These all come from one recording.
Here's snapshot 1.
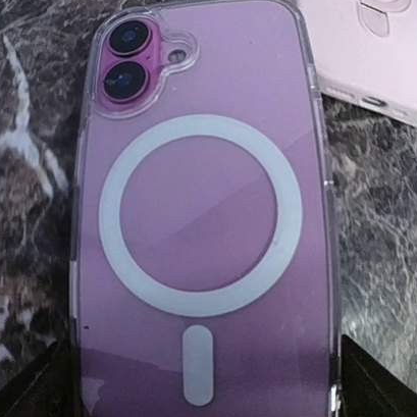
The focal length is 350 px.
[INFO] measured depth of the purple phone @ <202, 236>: 3.5 inches
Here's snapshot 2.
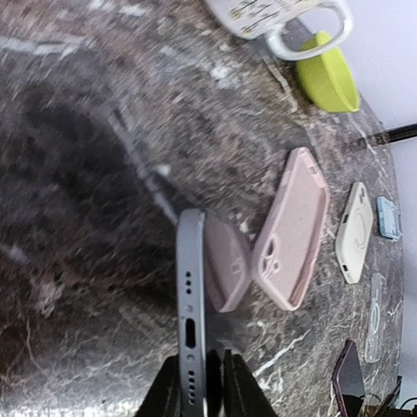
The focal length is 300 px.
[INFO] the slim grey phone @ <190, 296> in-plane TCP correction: Left by 0.2 inches, up by 1.3 inches
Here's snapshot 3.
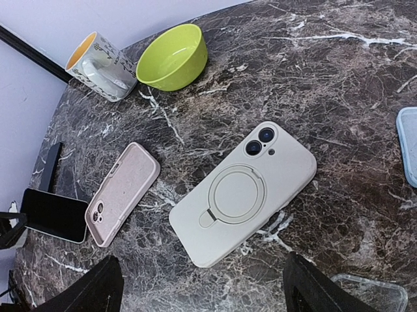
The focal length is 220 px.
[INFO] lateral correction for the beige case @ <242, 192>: Right by 1.4 inches
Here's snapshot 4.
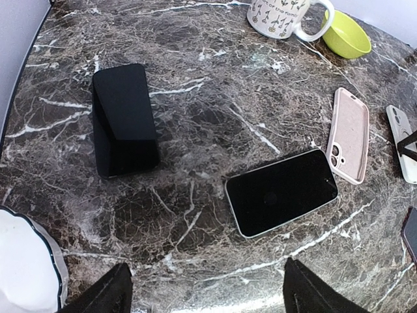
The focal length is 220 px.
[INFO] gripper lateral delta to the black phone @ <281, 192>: Right by 3.4 inches
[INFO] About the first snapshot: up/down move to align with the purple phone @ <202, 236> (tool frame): Up by 1.4 inches
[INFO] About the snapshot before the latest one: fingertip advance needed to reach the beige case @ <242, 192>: 4.1 inches
